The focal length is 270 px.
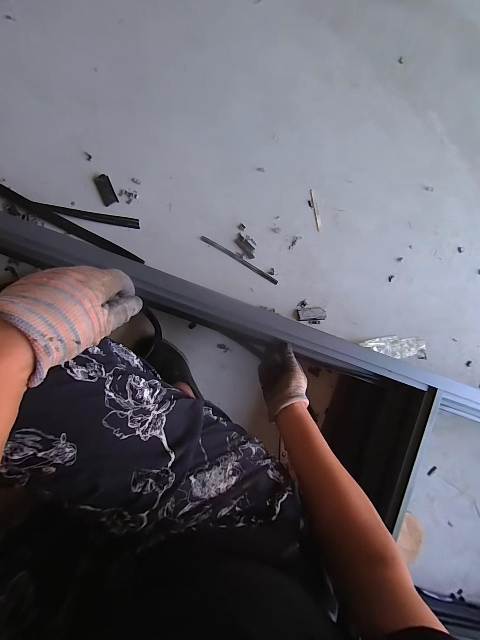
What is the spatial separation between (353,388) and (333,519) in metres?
0.385

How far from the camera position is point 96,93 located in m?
0.629

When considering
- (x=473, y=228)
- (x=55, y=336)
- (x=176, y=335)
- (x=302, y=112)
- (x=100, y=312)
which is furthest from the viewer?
(x=473, y=228)

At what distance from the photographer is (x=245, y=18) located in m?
0.689

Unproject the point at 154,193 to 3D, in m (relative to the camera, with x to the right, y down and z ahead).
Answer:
(-0.208, -0.305, 0.654)

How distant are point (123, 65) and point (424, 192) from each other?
0.855 meters

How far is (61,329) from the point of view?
0.203 metres

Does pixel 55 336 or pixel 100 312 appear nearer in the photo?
pixel 55 336

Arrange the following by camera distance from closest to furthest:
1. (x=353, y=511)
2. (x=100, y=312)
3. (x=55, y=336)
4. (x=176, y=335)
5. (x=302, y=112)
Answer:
(x=55, y=336)
(x=100, y=312)
(x=353, y=511)
(x=176, y=335)
(x=302, y=112)

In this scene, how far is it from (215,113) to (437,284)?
0.766 meters

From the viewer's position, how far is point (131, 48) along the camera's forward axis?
2.120 ft

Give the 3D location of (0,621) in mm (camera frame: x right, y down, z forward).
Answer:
(-248, 312, 279)

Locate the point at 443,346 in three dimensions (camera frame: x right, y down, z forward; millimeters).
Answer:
(605, 78, 802)

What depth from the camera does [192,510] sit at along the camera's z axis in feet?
0.974

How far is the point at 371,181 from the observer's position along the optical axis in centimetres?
74.4

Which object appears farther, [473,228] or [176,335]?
[473,228]

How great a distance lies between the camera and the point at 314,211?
722 millimetres

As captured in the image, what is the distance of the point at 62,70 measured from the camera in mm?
613

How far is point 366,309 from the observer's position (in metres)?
0.749

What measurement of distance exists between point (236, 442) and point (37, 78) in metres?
0.877

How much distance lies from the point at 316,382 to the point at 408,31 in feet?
3.299

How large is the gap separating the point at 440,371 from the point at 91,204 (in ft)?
3.399

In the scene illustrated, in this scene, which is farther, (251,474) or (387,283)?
(387,283)
